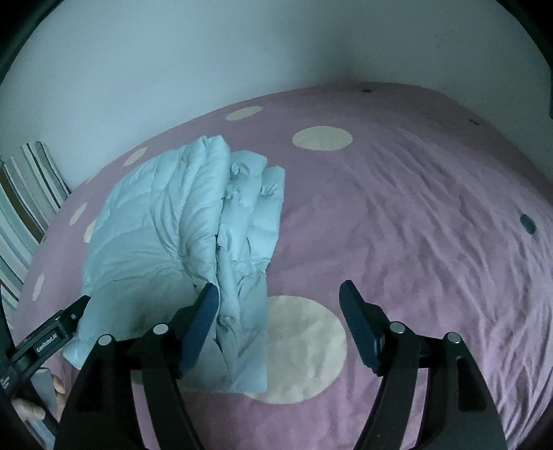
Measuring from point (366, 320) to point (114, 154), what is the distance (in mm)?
977

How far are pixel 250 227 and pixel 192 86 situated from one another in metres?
0.644

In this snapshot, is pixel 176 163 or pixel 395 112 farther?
pixel 395 112

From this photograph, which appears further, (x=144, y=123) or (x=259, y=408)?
(x=144, y=123)

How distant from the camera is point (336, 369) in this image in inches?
4.72

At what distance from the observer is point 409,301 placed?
0.447ft

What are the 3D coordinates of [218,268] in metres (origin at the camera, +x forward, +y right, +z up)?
(0.146, -0.043, -0.027)

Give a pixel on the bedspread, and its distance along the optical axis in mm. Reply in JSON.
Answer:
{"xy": [414, 207], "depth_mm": 191}

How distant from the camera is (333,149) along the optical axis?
0.283m

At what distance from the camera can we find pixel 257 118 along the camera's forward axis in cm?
42.7

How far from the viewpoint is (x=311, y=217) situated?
0.696 ft

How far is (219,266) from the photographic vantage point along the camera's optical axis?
0.146 metres

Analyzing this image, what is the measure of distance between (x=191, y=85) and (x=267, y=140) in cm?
46.4

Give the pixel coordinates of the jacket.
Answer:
(166, 235)

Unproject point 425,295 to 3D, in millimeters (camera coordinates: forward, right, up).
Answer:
(135, 116, -52)

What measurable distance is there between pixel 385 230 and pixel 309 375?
0.461 ft

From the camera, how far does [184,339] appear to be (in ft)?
0.221

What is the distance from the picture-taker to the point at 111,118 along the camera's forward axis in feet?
1.770

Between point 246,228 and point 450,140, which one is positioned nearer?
point 246,228
